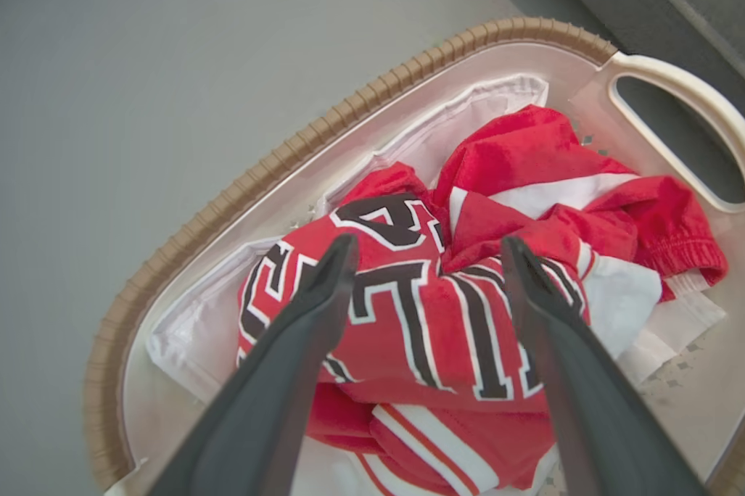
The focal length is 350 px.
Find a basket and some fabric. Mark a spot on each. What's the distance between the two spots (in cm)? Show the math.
Basket: pixel (717, 393), depth ≈ 17.3 cm
Fabric: pixel (430, 406), depth ≈ 13.8 cm
Difference in the image plane ≈ 14.8 cm
Depth difference = 17.3 - 13.8 = 3.5 cm
Distance = √(difference in the image plane² + depth difference²) = √(14.8² + 3.5²) = 15.2 cm
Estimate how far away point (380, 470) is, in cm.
16.1
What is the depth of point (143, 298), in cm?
13.2
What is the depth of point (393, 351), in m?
0.110
